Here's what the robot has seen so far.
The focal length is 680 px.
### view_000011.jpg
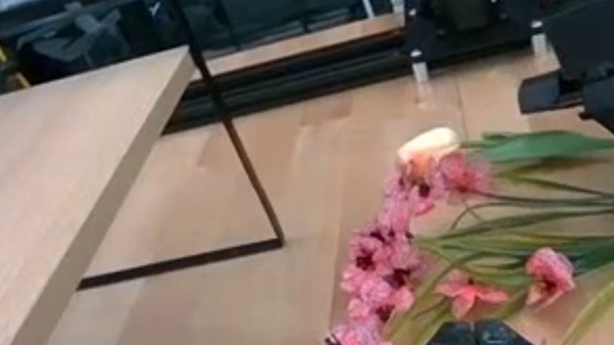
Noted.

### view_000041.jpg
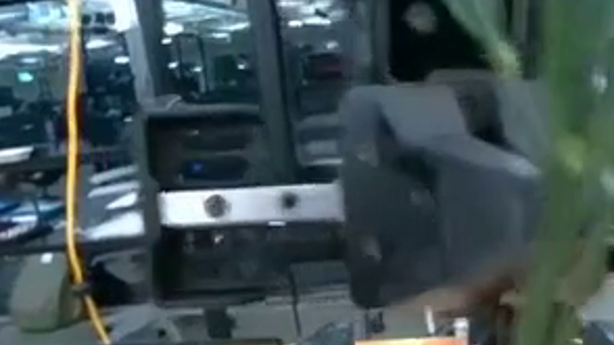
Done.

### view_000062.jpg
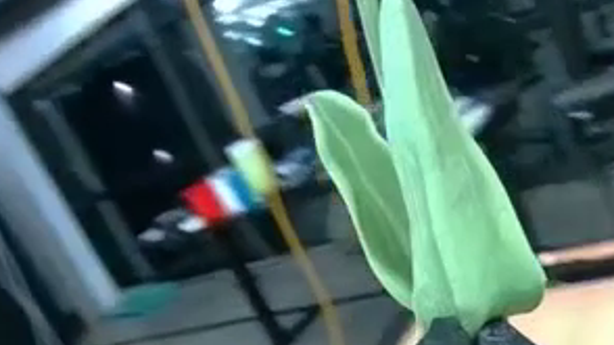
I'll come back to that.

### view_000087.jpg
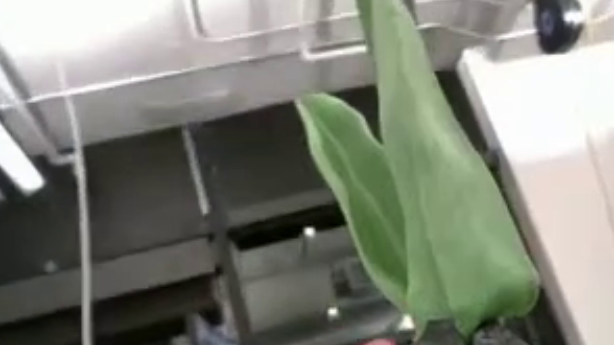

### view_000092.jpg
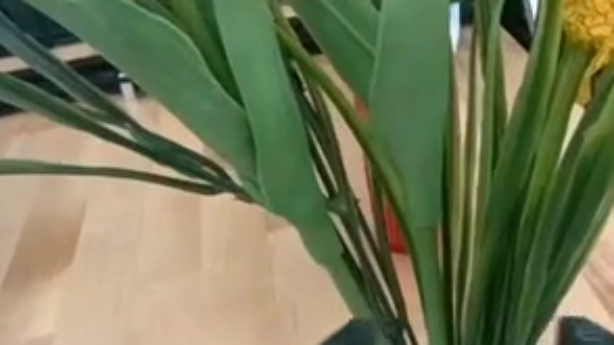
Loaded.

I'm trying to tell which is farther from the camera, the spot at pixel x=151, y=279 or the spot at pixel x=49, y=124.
the spot at pixel x=49, y=124
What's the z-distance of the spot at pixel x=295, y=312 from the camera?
approximately 418 millimetres
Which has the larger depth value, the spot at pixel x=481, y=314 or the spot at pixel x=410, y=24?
the spot at pixel x=481, y=314
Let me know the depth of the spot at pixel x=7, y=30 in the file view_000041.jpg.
approximately 3547 millimetres
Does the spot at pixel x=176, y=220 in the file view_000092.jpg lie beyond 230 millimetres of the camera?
yes
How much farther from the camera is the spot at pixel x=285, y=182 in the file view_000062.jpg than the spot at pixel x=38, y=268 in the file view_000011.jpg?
2151 millimetres
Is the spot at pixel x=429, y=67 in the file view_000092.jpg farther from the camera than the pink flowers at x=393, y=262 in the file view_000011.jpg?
no
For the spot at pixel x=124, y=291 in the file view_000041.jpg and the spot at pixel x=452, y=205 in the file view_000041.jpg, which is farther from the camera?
the spot at pixel x=124, y=291 in the file view_000041.jpg
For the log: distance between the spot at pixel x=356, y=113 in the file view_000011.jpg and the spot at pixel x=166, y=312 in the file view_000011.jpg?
approximately 244 millimetres
